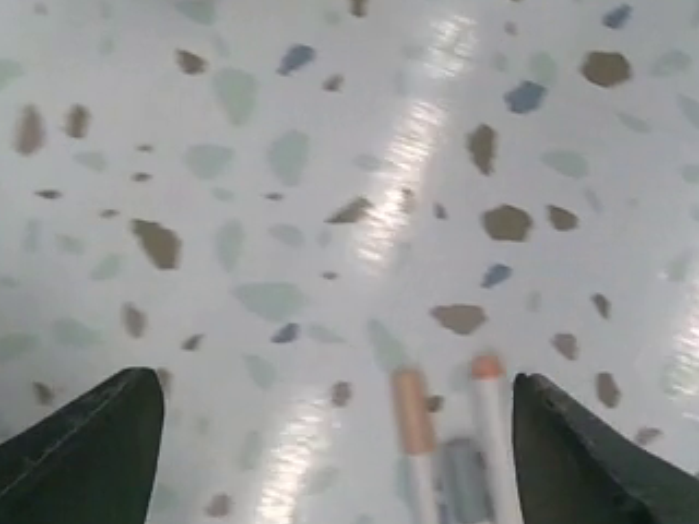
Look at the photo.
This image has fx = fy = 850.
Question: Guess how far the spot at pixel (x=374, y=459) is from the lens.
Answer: 33.4 cm

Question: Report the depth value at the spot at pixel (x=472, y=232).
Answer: 33.1 cm

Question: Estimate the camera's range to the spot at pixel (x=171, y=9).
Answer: 34.6 cm

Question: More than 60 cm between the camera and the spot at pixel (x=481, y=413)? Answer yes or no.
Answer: no

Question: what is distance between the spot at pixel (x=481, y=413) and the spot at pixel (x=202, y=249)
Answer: 12.8 cm

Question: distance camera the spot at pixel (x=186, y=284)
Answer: 34.4 cm

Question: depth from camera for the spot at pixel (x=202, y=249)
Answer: 34.3 cm

